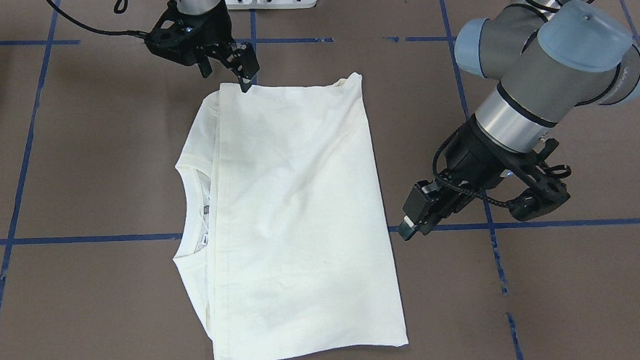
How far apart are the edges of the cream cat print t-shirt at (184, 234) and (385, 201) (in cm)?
34.1
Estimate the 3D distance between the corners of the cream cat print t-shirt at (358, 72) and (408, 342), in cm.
47.3
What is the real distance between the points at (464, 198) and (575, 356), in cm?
37.5
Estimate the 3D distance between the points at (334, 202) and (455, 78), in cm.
36.4
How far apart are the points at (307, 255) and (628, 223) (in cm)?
57.0
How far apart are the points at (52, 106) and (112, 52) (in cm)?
15.3
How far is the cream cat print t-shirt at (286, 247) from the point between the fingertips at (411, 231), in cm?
22.3
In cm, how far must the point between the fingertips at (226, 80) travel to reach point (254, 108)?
7.1
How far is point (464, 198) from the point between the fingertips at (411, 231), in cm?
9.1
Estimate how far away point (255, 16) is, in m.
1.023
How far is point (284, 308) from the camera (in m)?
0.774
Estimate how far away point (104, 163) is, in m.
0.876
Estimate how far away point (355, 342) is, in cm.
76.0
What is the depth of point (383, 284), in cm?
78.8
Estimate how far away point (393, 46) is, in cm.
101.1
